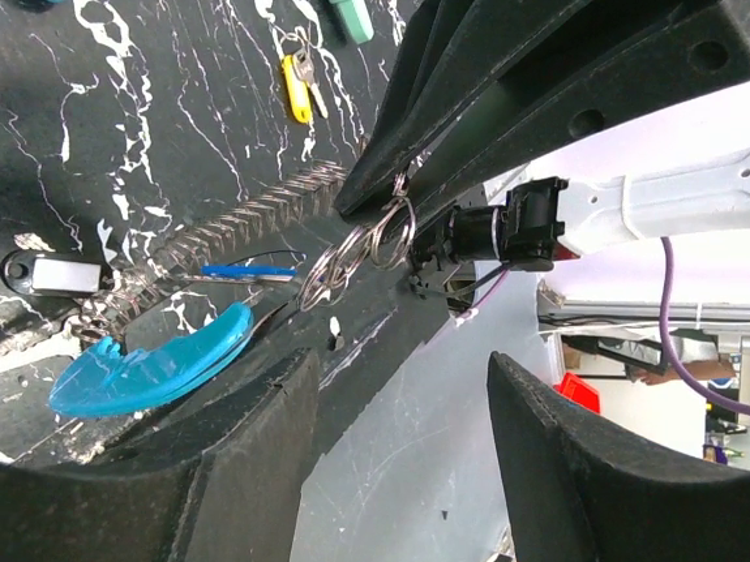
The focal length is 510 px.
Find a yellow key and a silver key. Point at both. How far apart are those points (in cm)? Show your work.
Yellow key: pixel (300, 95), depth ≈ 38.6 cm
Silver key: pixel (303, 65), depth ≈ 38.9 cm
Gap in the image plane ≈ 2.5 cm
Depth gap = 38.9 - 38.6 = 0.3 cm
Distance = √(gap in the image plane² + depth gap²) = √(2.5² + 0.3²) = 2.5 cm
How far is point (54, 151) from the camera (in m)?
0.25
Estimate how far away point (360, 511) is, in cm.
46.4
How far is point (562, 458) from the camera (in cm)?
7.7
